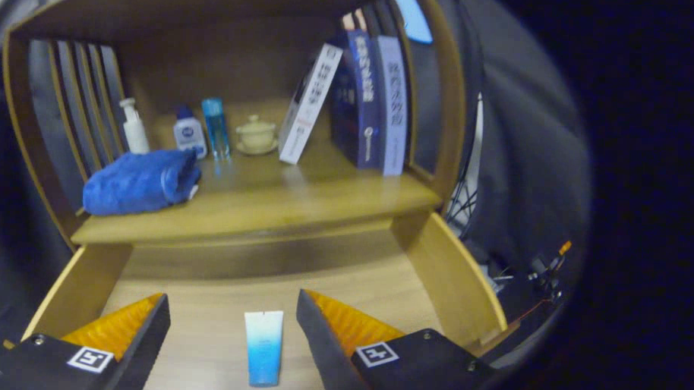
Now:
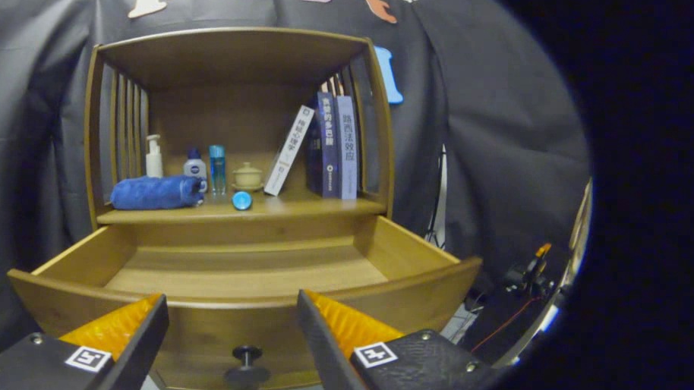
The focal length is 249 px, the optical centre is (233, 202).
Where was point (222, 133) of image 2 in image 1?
[218, 82]
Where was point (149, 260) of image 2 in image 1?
[145, 263]
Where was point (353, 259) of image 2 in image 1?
[390, 256]
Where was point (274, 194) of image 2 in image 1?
[293, 163]
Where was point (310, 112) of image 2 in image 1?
[338, 54]
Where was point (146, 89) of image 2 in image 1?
[110, 45]
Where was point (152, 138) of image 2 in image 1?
[127, 103]
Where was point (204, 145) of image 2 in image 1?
[197, 98]
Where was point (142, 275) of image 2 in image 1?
[141, 288]
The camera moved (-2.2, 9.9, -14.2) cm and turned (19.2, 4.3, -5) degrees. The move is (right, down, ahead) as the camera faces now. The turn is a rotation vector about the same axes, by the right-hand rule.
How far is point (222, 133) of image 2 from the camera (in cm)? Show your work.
Match in image 1: (218, 82)
Lens distortion: too large to triangulate
Depth by eye ≈ 71.4 cm
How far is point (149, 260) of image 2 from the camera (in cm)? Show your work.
Match in image 1: (145, 263)
Lens distortion: too large to triangulate
Depth by eye ≈ 48.1 cm
